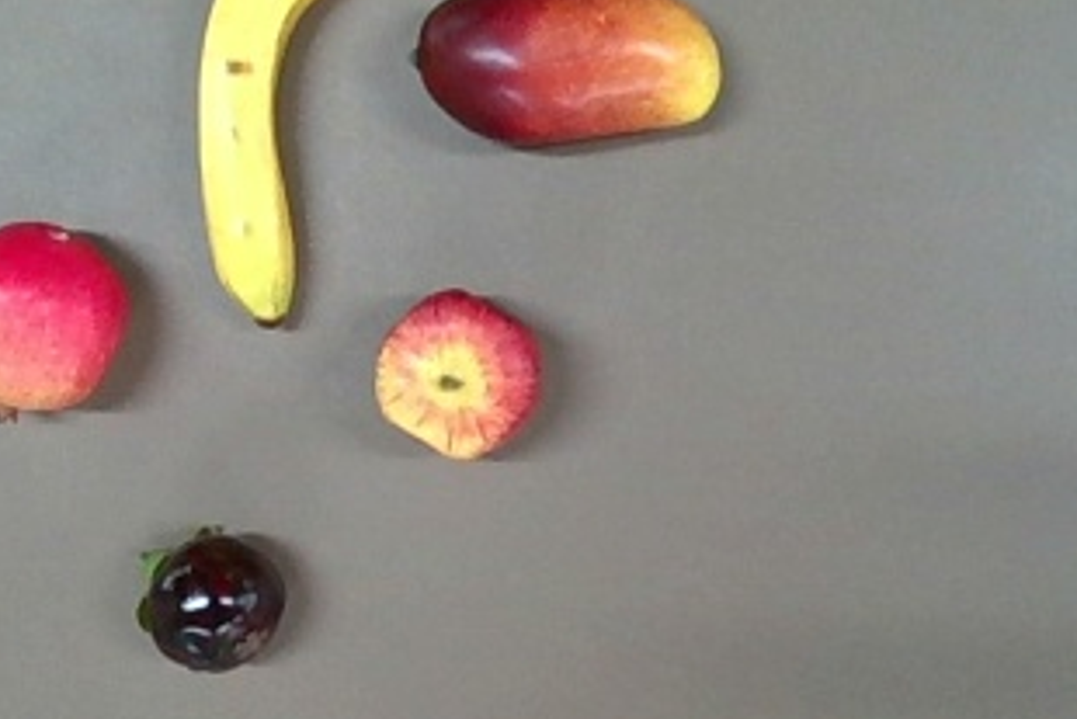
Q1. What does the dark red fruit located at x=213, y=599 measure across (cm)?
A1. 6.0 centimeters

